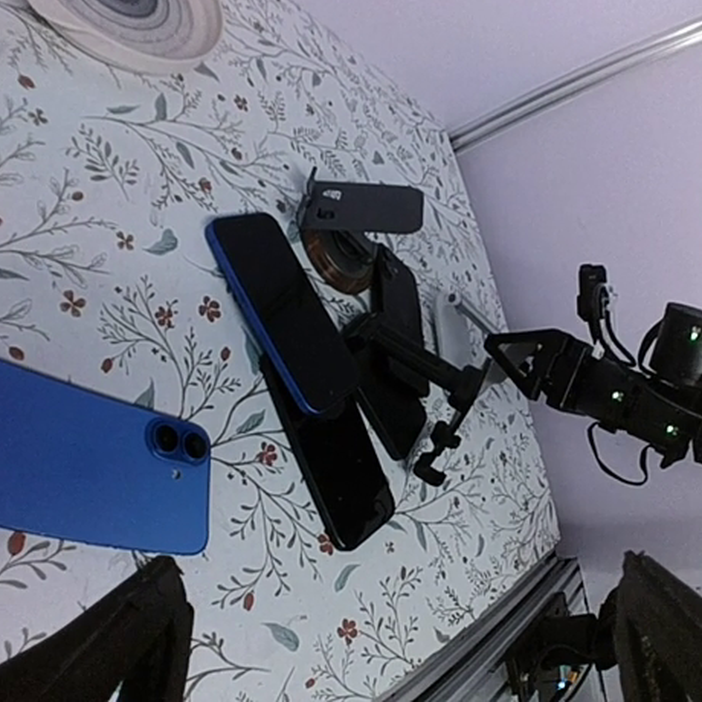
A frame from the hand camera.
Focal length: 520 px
Q1. Relative to the TCP, is the phone at 34,454 off to the right? Write 1 for yes and 0 for no.
A1. 0

Q2. What is the remaining forward travel for the fingers to reach the phone at 34,454? A rough figure will do. Say it as you would aloud.
A2. seventy-eight millimetres

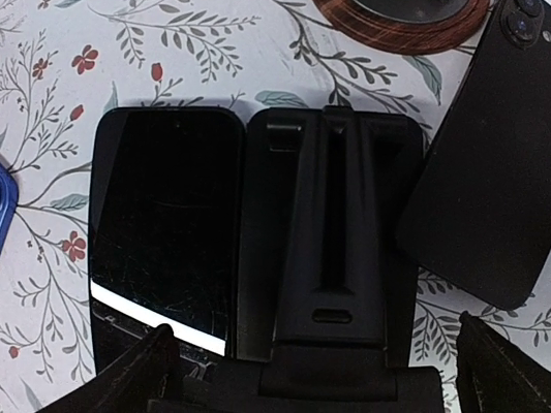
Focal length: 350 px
Q3. Relative to the TCP, is the phone at 481,222 off to the right? Write 1 for yes and 0 for no.
A3. 1

Q4. What is the remaining forward travel for the fingers to reach the phone at 481,222? A rough figure will do. Say it as you would aloud.
A4. forty-two millimetres

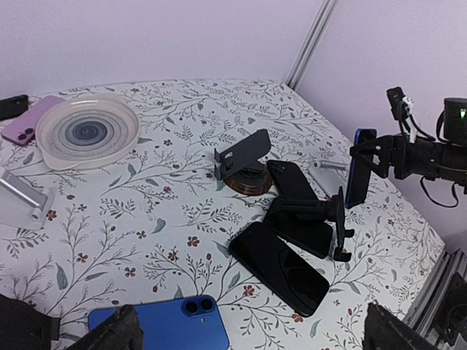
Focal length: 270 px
Q5. Relative to the TCP, is the blue phone at 184,329 off to the right? Write 1 for yes and 0 for no.
A5. 0

Q6. What is the remaining forward travel for the fingers to reach the black phone at 258,249? A rough figure will do. Say it as you would aloud.
A6. two hundred twenty-seven millimetres

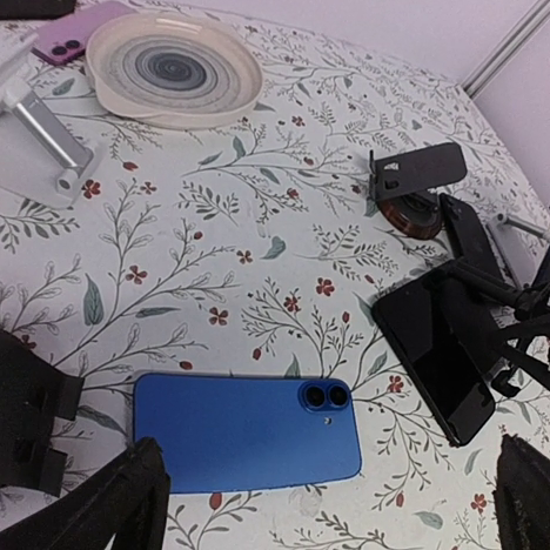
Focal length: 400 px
Q7. Relative to the TCP, is the white phone stand at 17,145 off to the right? Write 1 for yes and 0 for no.
A7. 0

Q8. What is the remaining forward travel for the fingers to reach the black phone at 442,368? A rough figure will do. Say it as you would aloud.
A8. one hundred ninety-five millimetres

